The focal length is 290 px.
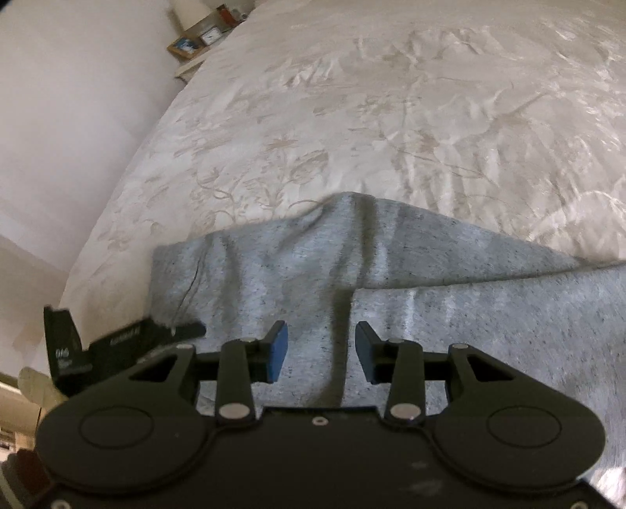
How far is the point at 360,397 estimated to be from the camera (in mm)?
197

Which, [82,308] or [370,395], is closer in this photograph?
[370,395]

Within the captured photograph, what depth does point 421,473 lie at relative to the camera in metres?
0.039

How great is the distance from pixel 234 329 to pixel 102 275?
39.4 centimetres

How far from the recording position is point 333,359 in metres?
0.217

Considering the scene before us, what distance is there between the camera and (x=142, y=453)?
1.52 inches

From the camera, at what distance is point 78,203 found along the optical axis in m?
1.085

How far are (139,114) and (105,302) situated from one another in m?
1.479

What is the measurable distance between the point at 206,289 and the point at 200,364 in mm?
221

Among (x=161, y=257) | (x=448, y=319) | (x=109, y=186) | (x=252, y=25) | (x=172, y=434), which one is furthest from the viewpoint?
(x=109, y=186)

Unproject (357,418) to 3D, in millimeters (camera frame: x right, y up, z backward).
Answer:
(8, -34, -57)

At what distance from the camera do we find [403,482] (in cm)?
3.8

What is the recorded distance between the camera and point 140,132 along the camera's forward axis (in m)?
1.331

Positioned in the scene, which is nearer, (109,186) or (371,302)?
(371,302)

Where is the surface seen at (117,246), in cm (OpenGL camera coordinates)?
(-39.5, 3.4, -46.4)

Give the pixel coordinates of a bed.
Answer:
(391, 118)

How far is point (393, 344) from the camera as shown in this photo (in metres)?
0.096

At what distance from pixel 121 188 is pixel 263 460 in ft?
2.520
